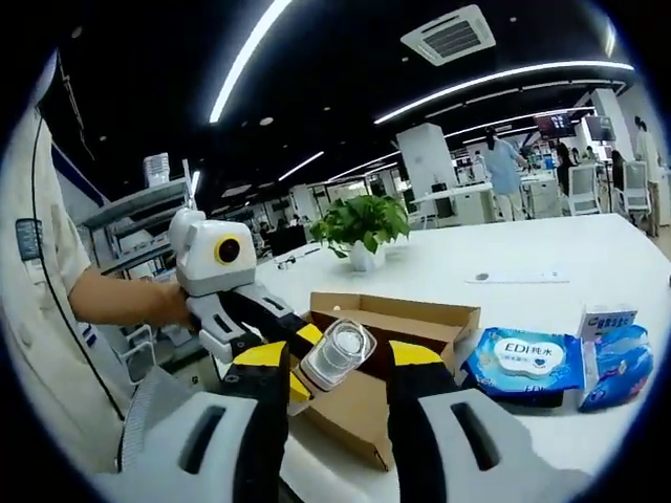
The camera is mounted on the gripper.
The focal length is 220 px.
**How distant is the surface at (x=409, y=248) from the surface at (x=502, y=326)? I need it in metres. Just the number.**
0.67

**More than 1.6 m between the camera and the surface at (x=409, y=248)?**
nope

**what is distance of the surface at (x=346, y=219) to the camera
I need it in metres. Just the number.**
0.74

**From this vantage point, how far off is the surface at (x=272, y=204)? I need it in metres. Just the number.**
5.82

